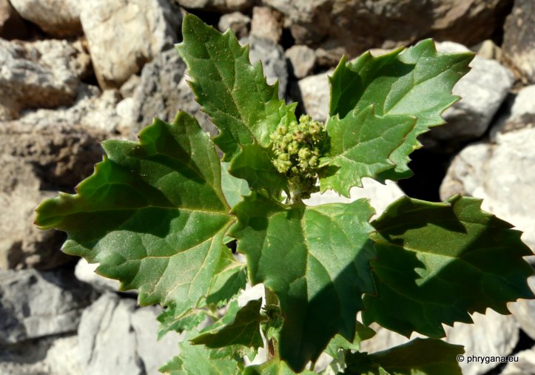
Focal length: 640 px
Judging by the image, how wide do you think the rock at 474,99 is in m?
0.060 metres

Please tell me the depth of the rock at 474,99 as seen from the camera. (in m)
0.437 metres

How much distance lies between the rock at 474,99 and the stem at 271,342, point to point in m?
0.307 metres

